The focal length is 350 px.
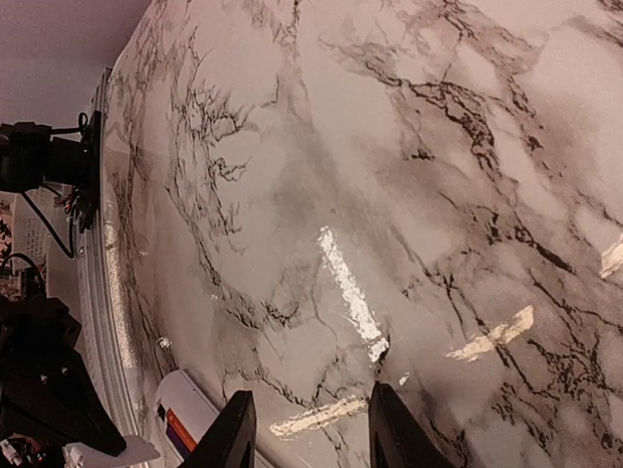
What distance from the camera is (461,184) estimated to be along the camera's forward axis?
0.10m

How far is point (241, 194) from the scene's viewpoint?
0.17 meters

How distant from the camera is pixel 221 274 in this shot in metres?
0.17

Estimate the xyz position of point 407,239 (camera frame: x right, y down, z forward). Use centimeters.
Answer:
(3.0, 0.2, 10.7)

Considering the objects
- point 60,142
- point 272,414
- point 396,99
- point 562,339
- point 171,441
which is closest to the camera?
point 562,339

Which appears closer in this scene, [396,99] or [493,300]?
[493,300]

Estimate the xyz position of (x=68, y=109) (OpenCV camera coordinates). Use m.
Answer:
(-0.465, -0.238, 0.522)

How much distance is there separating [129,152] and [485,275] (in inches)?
12.78

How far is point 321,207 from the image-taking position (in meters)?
0.13

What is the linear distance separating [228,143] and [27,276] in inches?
127.65

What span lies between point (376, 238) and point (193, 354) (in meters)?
0.13

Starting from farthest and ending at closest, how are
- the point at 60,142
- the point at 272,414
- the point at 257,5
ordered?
the point at 60,142 > the point at 257,5 > the point at 272,414

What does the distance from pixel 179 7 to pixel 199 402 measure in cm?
35.6

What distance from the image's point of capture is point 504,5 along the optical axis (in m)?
0.09

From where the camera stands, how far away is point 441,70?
10.4cm

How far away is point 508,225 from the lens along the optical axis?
8.6 cm

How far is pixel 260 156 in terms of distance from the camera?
0.16 metres

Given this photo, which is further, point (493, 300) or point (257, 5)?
point (257, 5)

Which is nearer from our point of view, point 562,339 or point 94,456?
point 562,339

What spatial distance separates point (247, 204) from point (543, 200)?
125 mm

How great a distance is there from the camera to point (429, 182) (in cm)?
10.4

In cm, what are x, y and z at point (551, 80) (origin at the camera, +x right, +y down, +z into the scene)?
(7.1, -4.5, 7.9)

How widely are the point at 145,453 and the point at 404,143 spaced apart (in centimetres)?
22.2
